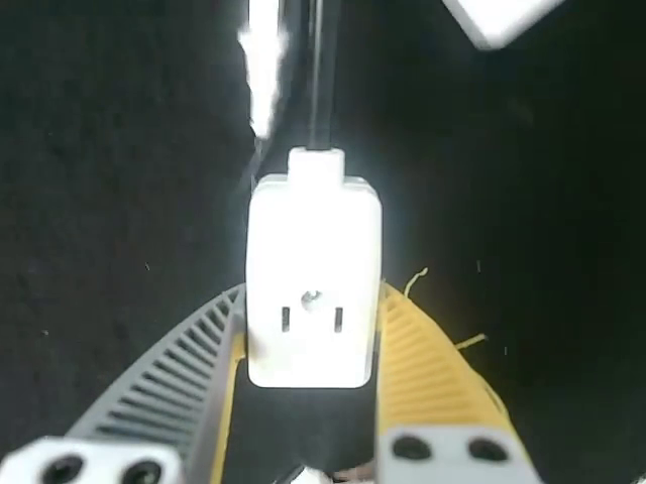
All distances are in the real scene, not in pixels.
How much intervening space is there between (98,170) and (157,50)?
0.184 ft

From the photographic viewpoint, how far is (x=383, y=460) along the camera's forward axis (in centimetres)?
7.3

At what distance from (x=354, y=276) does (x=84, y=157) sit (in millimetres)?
135

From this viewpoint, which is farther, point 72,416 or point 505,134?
point 72,416

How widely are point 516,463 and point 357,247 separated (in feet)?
0.189

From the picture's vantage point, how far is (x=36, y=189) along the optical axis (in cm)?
19.6

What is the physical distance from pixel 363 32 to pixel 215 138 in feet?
0.231

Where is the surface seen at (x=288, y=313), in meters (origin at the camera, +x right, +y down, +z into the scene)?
(-0.006, 0.020, 0.118)

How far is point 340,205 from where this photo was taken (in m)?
0.112

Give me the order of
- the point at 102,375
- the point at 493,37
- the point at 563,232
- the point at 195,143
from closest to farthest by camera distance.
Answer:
the point at 493,37 → the point at 195,143 → the point at 563,232 → the point at 102,375

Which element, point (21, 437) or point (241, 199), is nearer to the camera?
point (241, 199)

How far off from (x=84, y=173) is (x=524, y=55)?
0.598 ft

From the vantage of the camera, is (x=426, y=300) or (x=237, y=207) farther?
(x=426, y=300)

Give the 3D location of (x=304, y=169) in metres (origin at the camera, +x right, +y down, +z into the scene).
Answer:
(-0.002, -0.016, 0.111)

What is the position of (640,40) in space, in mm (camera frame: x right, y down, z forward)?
(126, -75, 174)

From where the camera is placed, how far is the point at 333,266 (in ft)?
0.378

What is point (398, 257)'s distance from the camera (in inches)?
8.41

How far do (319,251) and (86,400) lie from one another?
20.0 centimetres

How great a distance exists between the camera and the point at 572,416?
0.261 metres

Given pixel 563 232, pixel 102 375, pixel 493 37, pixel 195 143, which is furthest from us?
pixel 102 375

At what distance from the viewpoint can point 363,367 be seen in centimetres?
12.4

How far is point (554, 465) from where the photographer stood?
279 millimetres

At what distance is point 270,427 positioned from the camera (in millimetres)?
259
